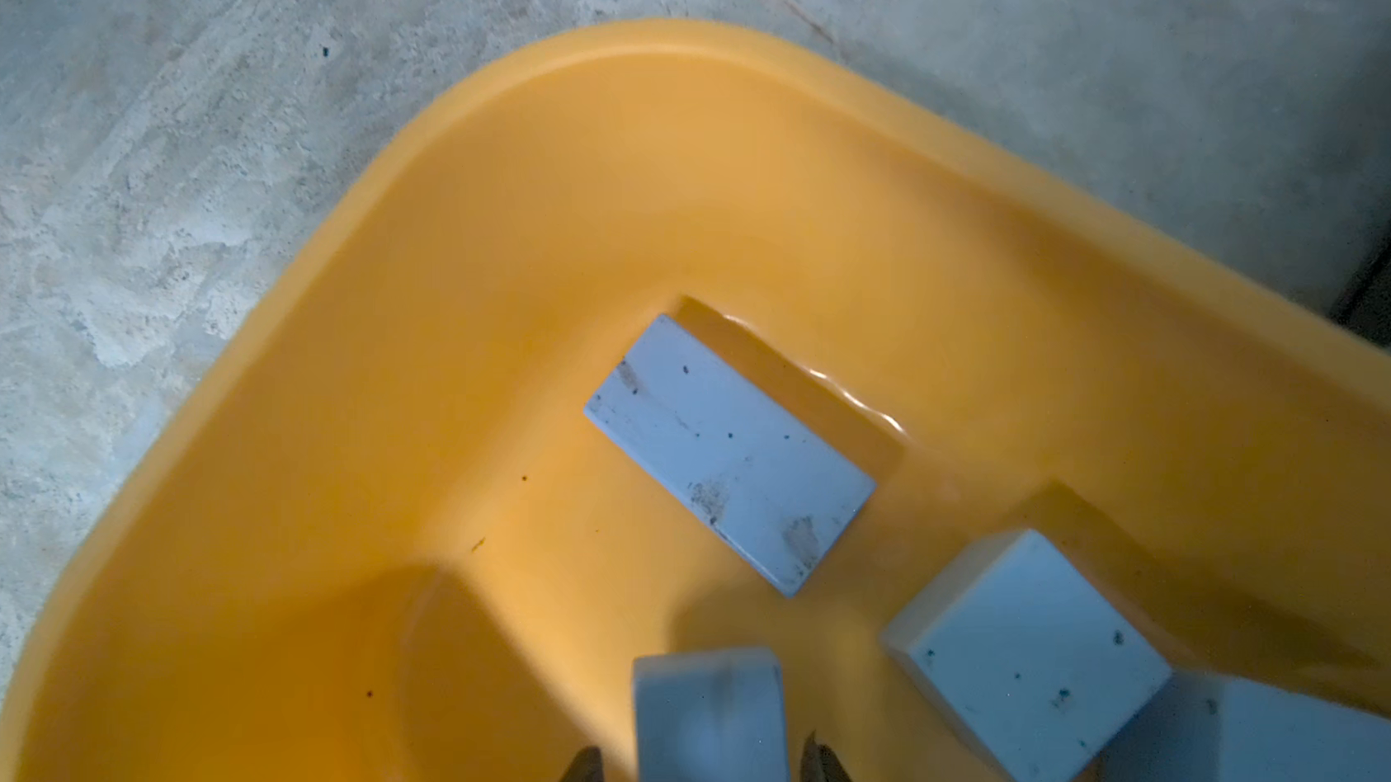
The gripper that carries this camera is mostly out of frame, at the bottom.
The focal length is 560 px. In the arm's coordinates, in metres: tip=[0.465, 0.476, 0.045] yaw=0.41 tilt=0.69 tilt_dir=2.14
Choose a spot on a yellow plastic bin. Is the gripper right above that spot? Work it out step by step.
Yellow plastic bin: pixel (366, 592)
Spot straight below the gripper: (693, 778)
Error right in the picture ≈ -0.081 m
Error up in the picture ≈ 0.029 m
Picture right, in the arm's axes = (cos(yaw), sin(yaw)) = (cos(0.41), sin(0.41)) = (0.917, 0.399)
Picture up, in the arm's axes = (-sin(yaw), cos(yaw)) = (-0.399, 0.917)
Move = error right * picture right + error up * picture up = -0.081 * (0.917, 0.399) + 0.029 * (-0.399, 0.917) = (-0.086, -0.006) m
Target = tip + move = (0.465, 0.476) + (-0.086, -0.006) = (0.379, 0.470) m
Distance to move = sqrt((-0.086)^2 + (-0.006)^2) = 0.086 m
Lined up (within 0.02 m)? 0.086 >= 0.02, so no
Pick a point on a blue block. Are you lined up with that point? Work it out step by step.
Blue block: pixel (756, 475)
Spot straight below the gripper: (693, 778)
Error right in the picture ≈ 0.012 m
Error up in the picture ≈ 0.052 m
Picture right, in the arm's axes = (cos(yaw), sin(yaw)) = (cos(0.41), sin(0.41)) = (0.917, 0.399)
Picture up, in the arm's axes = (-sin(yaw), cos(yaw)) = (-0.399, 0.917)
Move = error right * picture right + error up * picture up = 0.012 * (0.917, 0.399) + 0.052 * (-0.399, 0.917) = (-0.010, 0.052) m
Target = tip + move = (0.465, 0.476) + (-0.010, 0.052) = (0.455, 0.528) m
Distance to move = sqrt((-0.010)^2 + 0.052^2) = 0.053 m
Lined up (within 0.02 m)? 0.053 >= 0.02, so no
